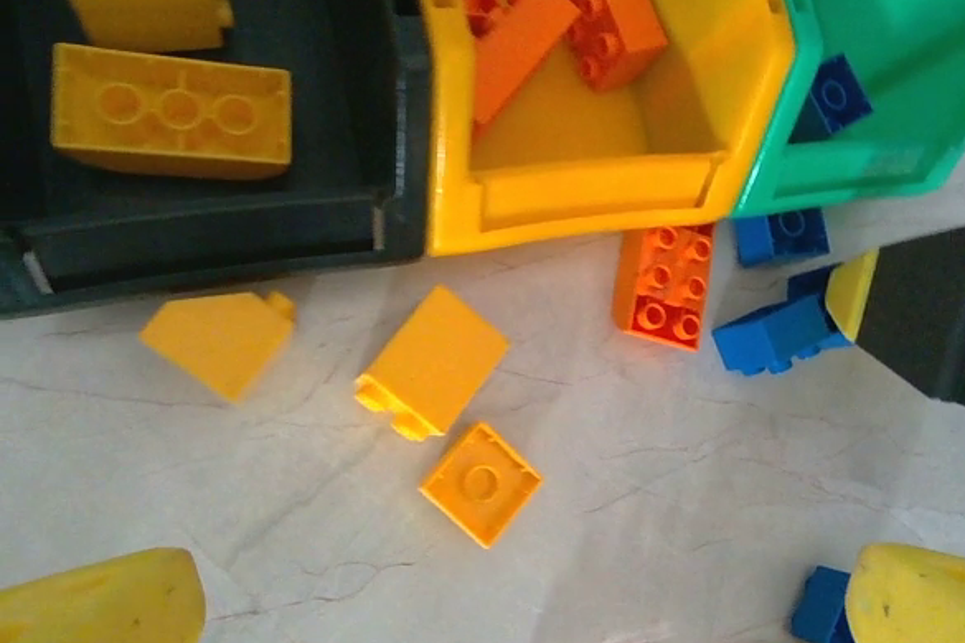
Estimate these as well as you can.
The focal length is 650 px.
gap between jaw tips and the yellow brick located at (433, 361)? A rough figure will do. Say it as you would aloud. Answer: Twelve centimetres.
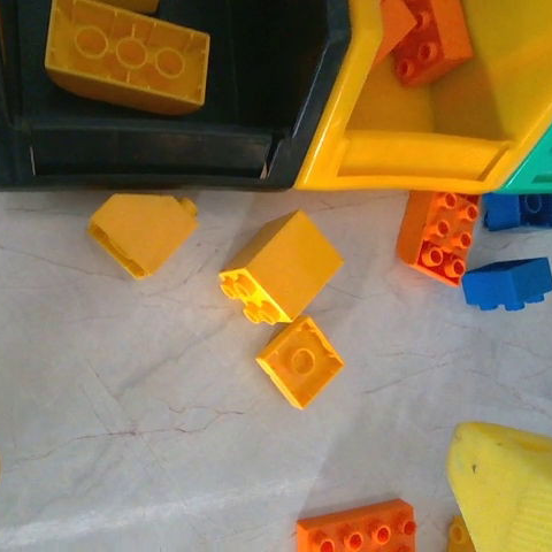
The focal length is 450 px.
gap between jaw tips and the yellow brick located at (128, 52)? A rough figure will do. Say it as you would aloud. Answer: Sixteen centimetres.
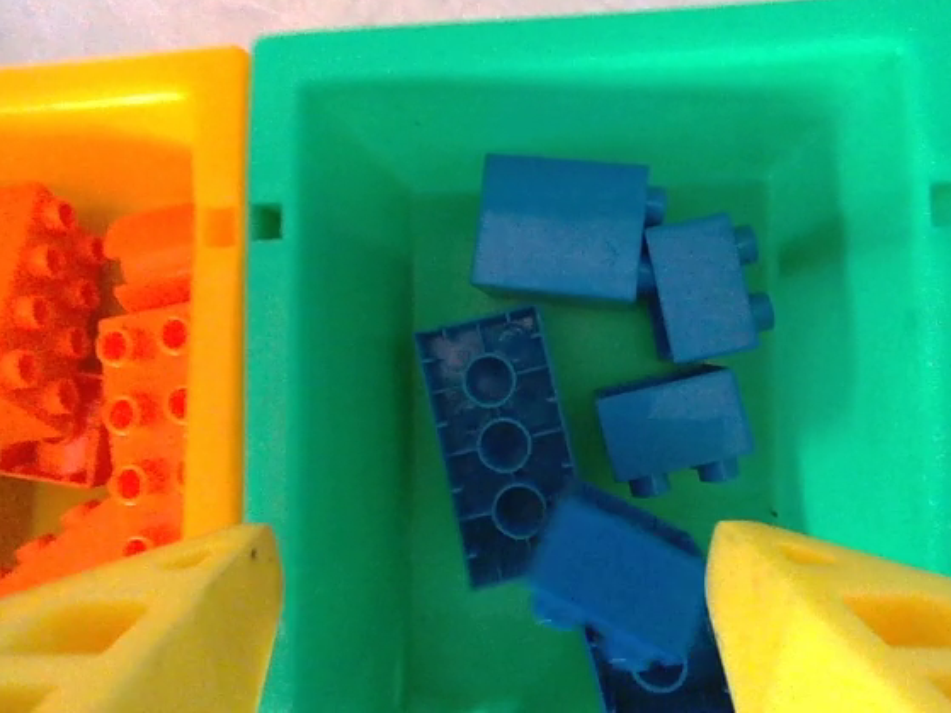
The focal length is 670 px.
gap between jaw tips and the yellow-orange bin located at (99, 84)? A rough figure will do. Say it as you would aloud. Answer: Eleven centimetres.
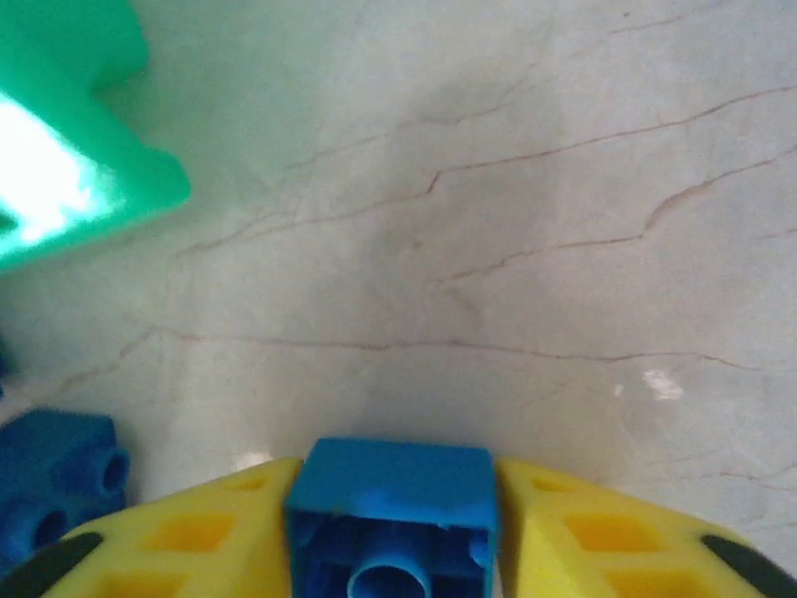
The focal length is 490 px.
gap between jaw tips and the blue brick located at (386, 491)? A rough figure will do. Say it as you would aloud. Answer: Two centimetres.
